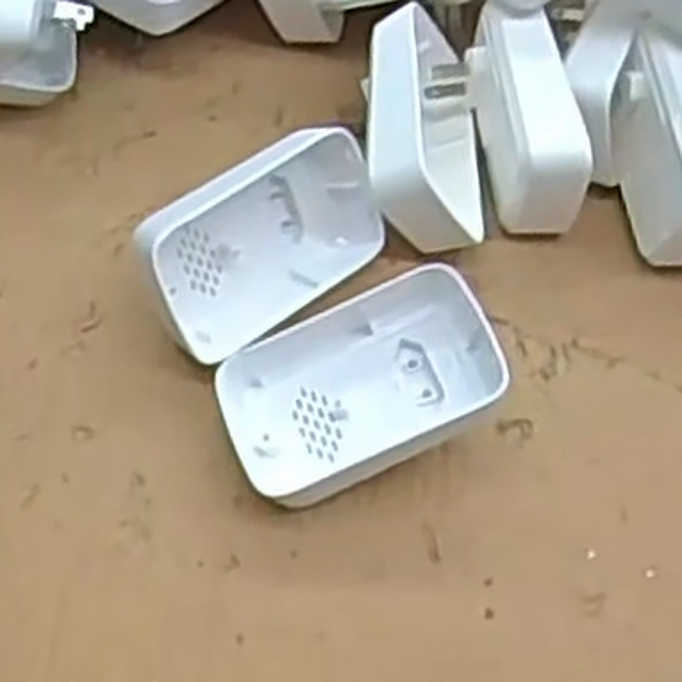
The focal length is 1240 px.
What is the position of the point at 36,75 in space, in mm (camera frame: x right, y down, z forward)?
(-130, -113, 518)

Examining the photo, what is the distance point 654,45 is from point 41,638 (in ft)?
1.04

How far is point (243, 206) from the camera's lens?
1.575ft

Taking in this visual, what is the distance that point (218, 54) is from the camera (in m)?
0.55

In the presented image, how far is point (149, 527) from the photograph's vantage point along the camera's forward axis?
44.0cm

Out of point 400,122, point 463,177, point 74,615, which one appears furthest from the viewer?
point 463,177

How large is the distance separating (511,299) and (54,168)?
19.5 centimetres

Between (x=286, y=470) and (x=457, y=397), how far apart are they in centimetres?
6.7

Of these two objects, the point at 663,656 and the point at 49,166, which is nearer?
the point at 663,656

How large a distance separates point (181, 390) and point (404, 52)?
0.518ft

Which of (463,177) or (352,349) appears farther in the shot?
(463,177)

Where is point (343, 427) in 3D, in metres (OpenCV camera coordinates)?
(0.001, 0.031, 0.452)

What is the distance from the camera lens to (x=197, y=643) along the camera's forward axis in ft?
1.39

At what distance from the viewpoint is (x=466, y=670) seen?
16.74 inches

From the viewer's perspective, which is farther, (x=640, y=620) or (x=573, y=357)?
(x=573, y=357)

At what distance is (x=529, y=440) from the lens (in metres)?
0.47

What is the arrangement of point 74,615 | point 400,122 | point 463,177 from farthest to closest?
point 463,177 > point 400,122 > point 74,615

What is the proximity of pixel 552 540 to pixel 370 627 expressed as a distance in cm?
7.6

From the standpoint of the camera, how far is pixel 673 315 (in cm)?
50.3

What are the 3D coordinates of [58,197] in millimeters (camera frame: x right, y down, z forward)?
(-116, -59, 502)

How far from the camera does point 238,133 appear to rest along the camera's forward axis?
528 mm

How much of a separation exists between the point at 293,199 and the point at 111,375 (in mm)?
100

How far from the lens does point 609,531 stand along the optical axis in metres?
0.46
